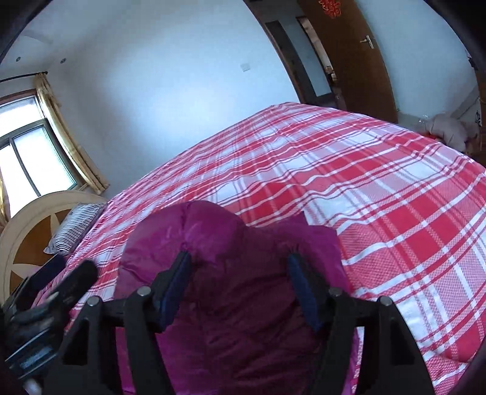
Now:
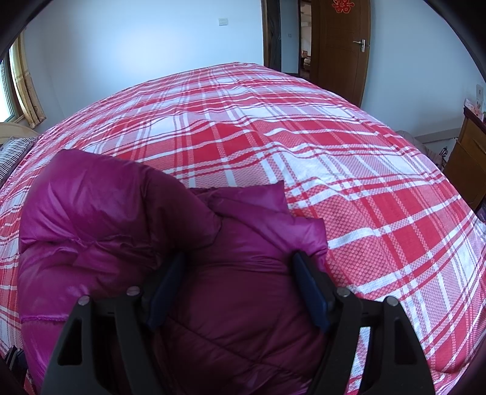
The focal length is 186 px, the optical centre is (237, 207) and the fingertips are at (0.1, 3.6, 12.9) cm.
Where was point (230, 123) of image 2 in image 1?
[277, 180]
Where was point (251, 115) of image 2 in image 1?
[292, 168]
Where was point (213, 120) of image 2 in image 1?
[264, 181]
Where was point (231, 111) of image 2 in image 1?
[276, 168]
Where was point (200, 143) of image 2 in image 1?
[258, 202]
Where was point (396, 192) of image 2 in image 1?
[410, 202]
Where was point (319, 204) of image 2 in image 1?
[342, 233]
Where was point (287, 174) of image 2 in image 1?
[319, 216]
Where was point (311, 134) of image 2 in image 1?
[339, 173]
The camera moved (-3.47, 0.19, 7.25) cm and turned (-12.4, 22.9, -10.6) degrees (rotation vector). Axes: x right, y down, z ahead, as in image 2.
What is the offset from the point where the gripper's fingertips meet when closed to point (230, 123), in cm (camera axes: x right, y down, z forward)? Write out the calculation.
Same point in image 1: (277, 180)
Lens distortion: too large to triangulate
Estimated depth ≈ 25.8 cm
Right of the camera ≈ -1.1 cm
Down from the camera ≈ -12.6 cm
Offset = (right, down, depth) - fingertips = (-1.1, -12.6, 25.8) - (0.1, 3.6, 12.9) = (-1.2, -16.2, 12.9) cm
Would the fingertips close on that exact spot? no
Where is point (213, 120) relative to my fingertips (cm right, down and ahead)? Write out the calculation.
Same point in image 1: (264, 181)
Lens distortion: too large to triangulate
Estimated depth ≈ 27.0 cm
Right of the camera ≈ -3.8 cm
Down from the camera ≈ -13.8 cm
Offset = (right, down, depth) - fingertips = (-3.8, -13.8, 27.0) - (0.1, 3.6, 12.9) = (-3.9, -17.4, 14.1) cm
Would the fingertips close on that exact spot? no
